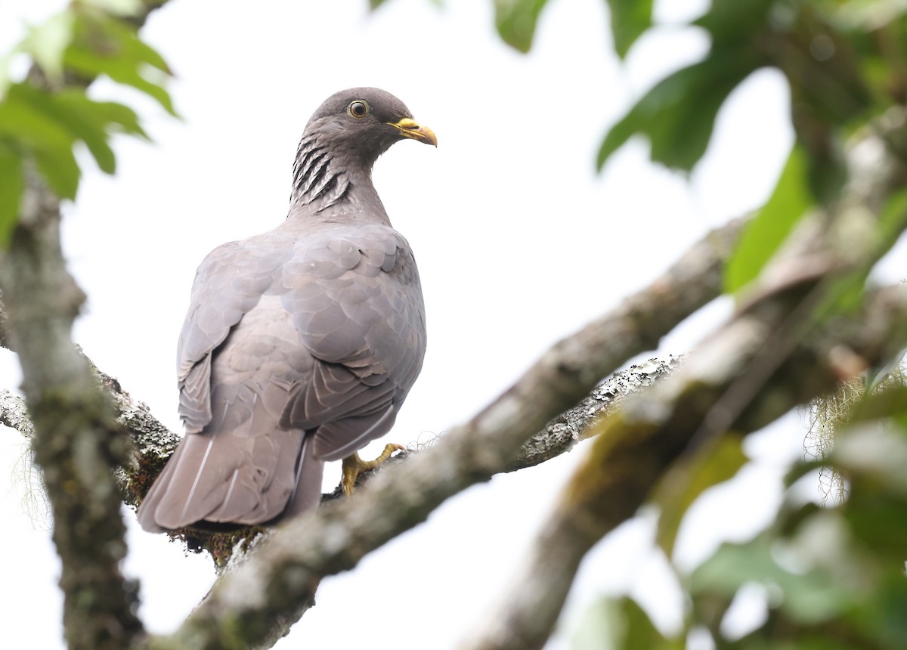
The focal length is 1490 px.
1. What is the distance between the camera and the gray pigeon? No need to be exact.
1.05 metres.
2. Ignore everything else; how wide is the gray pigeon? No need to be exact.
0.17 metres.
